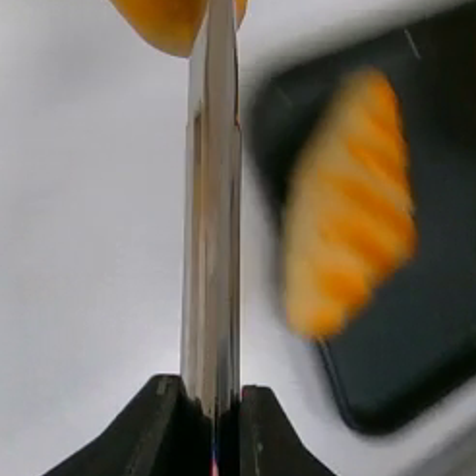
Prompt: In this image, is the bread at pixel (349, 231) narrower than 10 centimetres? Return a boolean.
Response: True

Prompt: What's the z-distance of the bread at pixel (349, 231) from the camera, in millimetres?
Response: Maybe 396 millimetres.

